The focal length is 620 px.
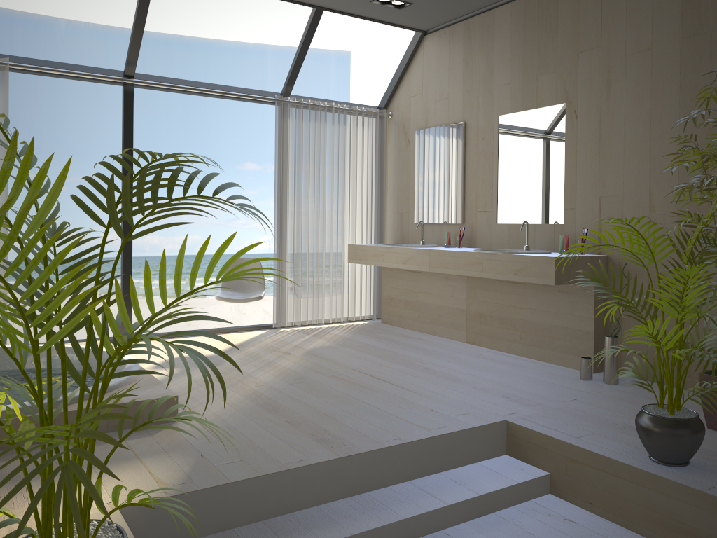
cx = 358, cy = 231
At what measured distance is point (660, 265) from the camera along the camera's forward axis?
3823 millimetres

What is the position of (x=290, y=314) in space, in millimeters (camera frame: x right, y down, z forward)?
(-614, 748, 5628)

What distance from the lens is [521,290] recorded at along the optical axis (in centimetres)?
458

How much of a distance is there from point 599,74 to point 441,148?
1.63 meters

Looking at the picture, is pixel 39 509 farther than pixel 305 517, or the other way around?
pixel 305 517

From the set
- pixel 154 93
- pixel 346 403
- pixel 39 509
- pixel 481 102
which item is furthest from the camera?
pixel 154 93

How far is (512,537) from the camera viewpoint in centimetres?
244

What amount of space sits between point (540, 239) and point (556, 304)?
0.54 m

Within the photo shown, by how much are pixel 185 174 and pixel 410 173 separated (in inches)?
412

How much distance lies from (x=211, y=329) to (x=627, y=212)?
3.44 metres

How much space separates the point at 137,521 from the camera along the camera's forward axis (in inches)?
82.8

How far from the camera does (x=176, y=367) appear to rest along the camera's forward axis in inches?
161

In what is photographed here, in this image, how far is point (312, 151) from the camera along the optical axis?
5726 mm

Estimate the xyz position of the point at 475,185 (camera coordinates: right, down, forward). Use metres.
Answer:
(0.98, -0.39, 5.19)

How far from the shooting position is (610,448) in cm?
269

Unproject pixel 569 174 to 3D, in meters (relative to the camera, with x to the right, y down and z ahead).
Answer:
(1.50, -0.40, 4.39)

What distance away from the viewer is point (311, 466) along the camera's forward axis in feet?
8.10

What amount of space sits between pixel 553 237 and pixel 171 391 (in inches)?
112

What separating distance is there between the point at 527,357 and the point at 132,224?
145 inches

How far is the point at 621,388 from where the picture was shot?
146 inches

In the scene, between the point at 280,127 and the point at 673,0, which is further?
the point at 280,127

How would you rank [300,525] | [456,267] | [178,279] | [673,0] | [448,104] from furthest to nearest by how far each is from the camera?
[448,104]
[456,267]
[673,0]
[300,525]
[178,279]
